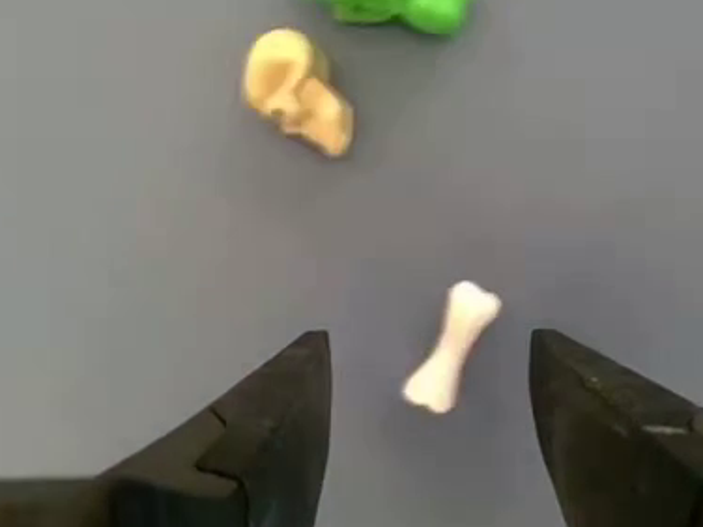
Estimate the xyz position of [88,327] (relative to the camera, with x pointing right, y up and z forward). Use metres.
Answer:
(-0.054, -0.013, 0.127)

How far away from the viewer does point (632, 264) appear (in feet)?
0.37

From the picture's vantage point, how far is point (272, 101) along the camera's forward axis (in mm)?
110

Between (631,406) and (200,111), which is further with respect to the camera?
(200,111)

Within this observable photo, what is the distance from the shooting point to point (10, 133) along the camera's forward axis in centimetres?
12.8

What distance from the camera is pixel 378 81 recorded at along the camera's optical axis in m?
0.12

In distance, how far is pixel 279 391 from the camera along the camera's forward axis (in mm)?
79

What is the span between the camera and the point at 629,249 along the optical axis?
11.2 centimetres

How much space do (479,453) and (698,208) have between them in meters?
0.06

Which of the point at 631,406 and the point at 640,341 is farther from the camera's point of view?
the point at 640,341

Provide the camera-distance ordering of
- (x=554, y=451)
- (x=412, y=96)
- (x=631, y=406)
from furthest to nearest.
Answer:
(x=412, y=96), (x=554, y=451), (x=631, y=406)

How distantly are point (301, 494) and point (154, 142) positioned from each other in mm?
77

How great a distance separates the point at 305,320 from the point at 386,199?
2.9cm

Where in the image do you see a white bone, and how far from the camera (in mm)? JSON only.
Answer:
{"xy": [449, 348], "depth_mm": 115}

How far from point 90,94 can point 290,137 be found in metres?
0.04

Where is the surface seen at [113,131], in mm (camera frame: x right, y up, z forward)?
(-48, 27, 125)

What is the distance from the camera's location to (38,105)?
0.13 meters

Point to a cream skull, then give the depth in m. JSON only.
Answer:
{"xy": [296, 92], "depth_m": 0.108}

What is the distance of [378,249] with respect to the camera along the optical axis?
0.388 feet
